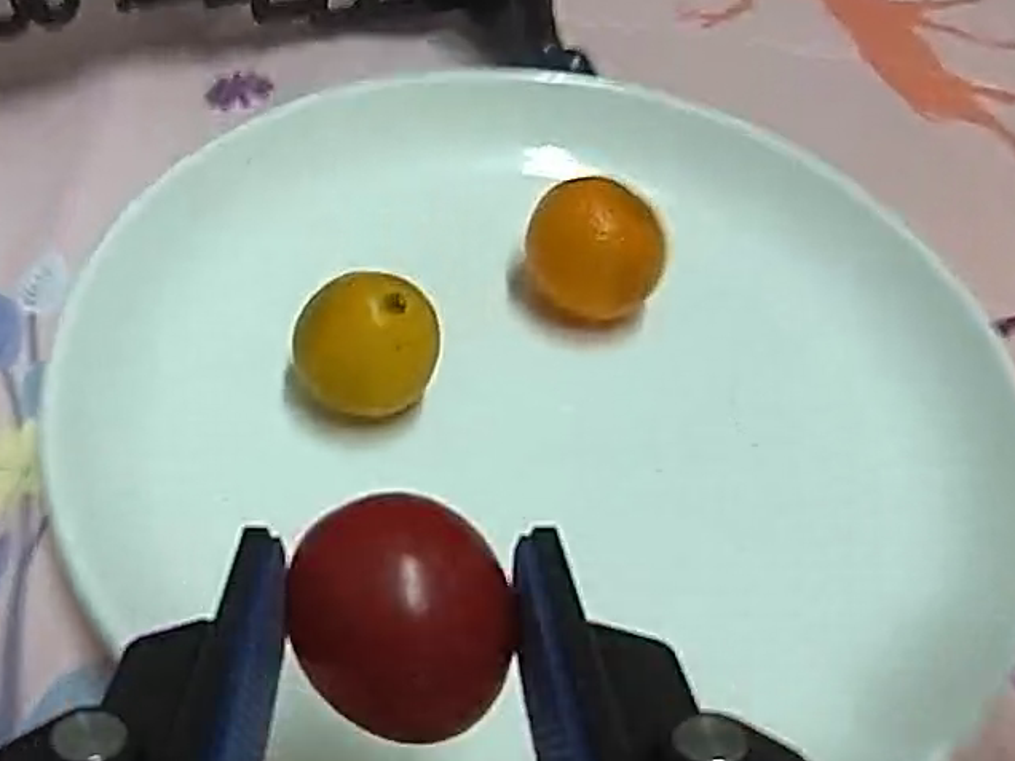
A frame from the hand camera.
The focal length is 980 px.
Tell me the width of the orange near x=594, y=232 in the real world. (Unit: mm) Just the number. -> 40
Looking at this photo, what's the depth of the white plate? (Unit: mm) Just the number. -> 245
